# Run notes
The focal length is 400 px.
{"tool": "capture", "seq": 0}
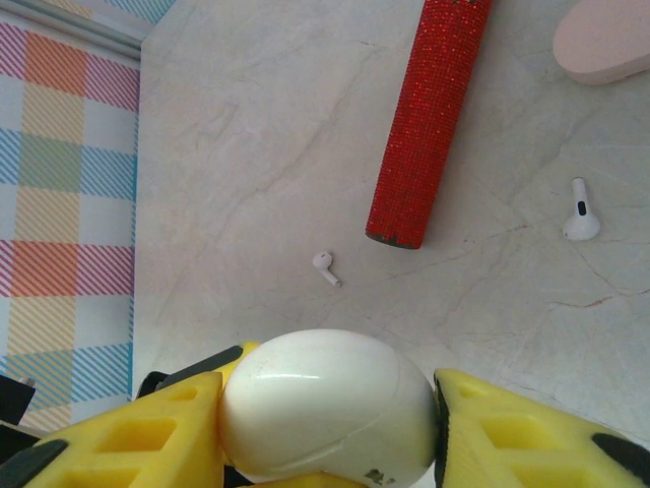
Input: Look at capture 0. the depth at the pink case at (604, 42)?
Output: 18.5 cm
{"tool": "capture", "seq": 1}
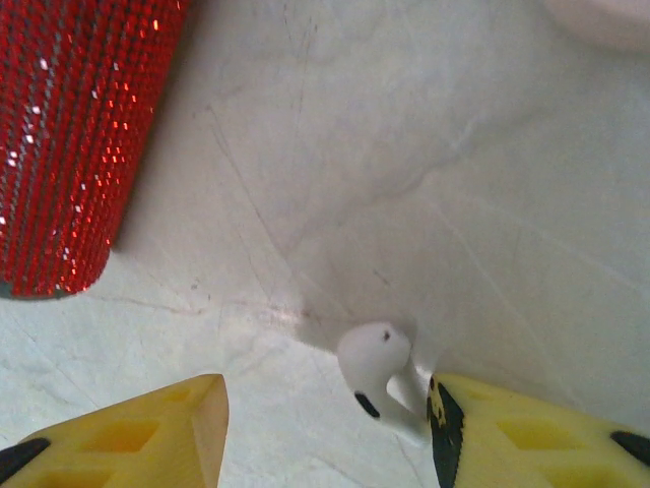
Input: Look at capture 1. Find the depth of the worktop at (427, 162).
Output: 8.2 cm
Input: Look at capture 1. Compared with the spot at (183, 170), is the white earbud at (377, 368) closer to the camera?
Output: Yes
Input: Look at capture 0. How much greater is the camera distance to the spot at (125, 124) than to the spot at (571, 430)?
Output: 68.4 cm
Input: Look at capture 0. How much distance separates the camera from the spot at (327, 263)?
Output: 33.6 cm
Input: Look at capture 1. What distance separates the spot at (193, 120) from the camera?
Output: 10.3 cm
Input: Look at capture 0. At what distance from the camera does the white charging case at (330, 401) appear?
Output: 7.5 cm
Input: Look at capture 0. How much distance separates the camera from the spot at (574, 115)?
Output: 21.4 cm
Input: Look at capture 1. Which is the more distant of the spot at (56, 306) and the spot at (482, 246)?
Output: The spot at (56, 306)
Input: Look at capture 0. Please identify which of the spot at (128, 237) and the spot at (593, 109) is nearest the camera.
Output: The spot at (593, 109)
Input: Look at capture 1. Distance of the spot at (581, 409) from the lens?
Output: 8.2 cm
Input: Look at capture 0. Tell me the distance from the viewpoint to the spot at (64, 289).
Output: 64.9 cm
